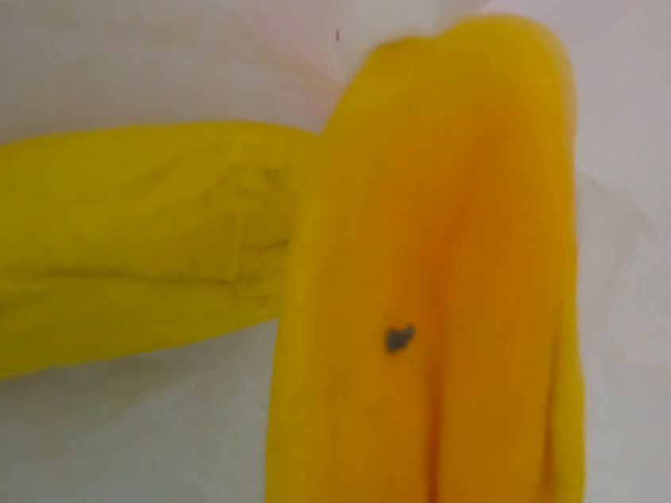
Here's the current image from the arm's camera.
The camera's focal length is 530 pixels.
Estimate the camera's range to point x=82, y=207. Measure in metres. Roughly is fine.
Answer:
0.13 m
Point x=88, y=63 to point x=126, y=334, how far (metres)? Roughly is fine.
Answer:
0.07 m
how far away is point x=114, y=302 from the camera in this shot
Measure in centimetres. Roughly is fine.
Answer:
13 cm
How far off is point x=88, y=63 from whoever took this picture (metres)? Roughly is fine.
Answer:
0.16 m
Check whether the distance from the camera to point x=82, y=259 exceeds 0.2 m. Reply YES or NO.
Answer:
NO
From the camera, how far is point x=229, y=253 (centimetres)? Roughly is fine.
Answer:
13 cm
